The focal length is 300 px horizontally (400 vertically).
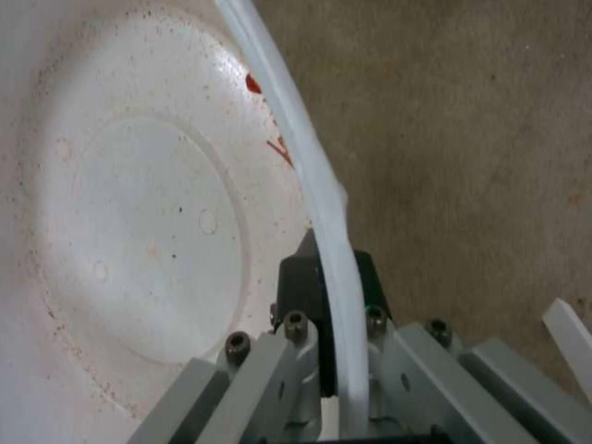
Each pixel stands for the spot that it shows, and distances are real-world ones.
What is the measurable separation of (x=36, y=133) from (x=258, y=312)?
6.18 inches

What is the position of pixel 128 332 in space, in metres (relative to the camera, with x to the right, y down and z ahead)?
(-0.110, 0.053, 0.195)

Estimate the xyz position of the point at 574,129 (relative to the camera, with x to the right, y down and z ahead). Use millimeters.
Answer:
(538, -137, 577)

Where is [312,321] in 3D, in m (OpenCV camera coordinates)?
(0.006, 0.025, 0.101)

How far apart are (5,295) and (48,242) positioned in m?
0.03

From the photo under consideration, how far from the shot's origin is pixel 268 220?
0.546ft

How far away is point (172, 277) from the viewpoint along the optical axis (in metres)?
0.19

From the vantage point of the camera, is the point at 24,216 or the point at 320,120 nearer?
the point at 24,216

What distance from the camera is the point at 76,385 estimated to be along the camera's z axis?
0.20 metres

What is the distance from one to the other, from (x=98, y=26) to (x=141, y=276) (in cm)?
11.0

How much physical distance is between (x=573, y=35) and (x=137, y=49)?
71.7cm

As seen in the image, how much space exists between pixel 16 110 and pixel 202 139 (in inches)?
4.36

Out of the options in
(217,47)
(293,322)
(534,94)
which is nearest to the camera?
(293,322)

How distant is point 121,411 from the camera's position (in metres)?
0.20

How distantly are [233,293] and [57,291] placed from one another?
0.397 ft

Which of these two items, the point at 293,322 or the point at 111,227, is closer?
the point at 293,322

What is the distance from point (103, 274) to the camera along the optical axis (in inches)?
7.53

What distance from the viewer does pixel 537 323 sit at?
26.34 inches

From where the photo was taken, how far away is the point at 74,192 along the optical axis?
18.6 cm

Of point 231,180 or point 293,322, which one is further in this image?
point 231,180

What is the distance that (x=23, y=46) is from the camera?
6.32 inches

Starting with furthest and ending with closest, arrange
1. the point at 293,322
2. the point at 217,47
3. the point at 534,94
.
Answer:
the point at 534,94 > the point at 217,47 > the point at 293,322

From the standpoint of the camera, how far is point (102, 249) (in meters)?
0.19
